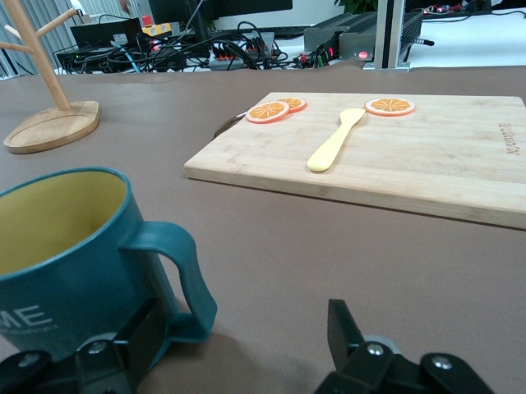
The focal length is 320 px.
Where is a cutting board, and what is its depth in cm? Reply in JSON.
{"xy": [448, 159], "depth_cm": 28.7}
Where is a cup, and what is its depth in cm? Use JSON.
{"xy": [80, 266], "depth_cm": 12.4}
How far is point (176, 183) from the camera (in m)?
0.342
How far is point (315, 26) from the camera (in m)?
0.791
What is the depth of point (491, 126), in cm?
32.6
